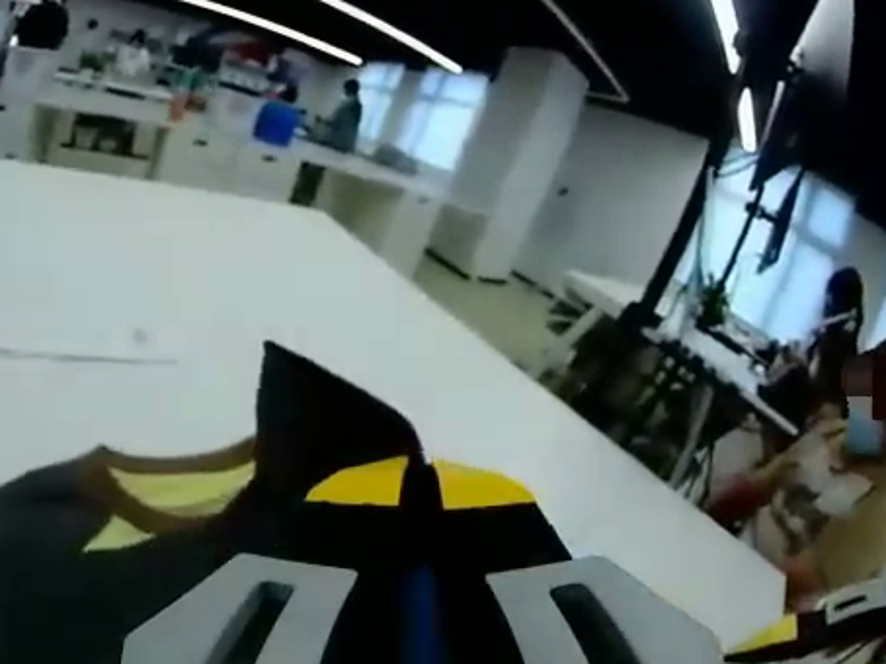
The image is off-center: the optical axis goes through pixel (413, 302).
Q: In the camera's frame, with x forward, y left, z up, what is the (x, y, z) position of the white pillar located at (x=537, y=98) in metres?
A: (3.882, -1.249, 1.958)
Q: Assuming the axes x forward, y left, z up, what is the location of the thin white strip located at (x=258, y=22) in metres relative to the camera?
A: (4.753, 2.286, 3.791)
